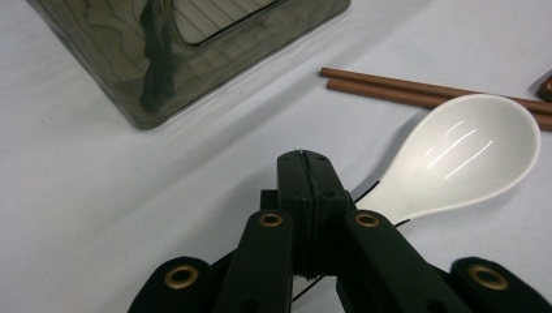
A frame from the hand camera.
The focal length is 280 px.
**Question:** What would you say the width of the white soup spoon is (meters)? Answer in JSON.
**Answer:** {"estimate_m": 0.043}

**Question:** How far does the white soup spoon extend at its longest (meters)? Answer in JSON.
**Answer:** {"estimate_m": 0.064}

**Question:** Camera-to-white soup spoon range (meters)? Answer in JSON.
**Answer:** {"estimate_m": 0.119}

